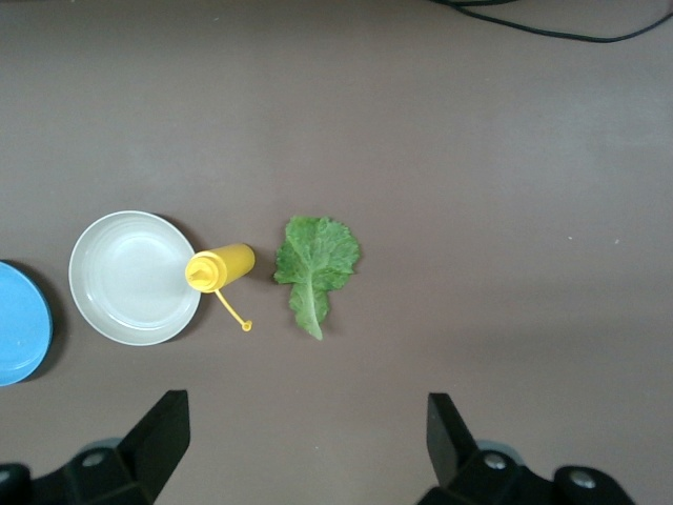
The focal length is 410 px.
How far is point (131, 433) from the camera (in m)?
0.119
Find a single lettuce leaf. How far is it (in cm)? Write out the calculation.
Pixel: (315, 265)
Endpoints: (291, 309), (333, 220)
Size in pixels = sqrt((333 - 291)**2 + (309 - 220)**2) = 98 px
Actual size ~ 14.1 cm
Distance from the camera = focal length * actual size / size in pixels = 410 * 14.1 / 98 = 59.0 cm
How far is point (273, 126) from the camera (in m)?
0.574
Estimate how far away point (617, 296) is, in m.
0.574
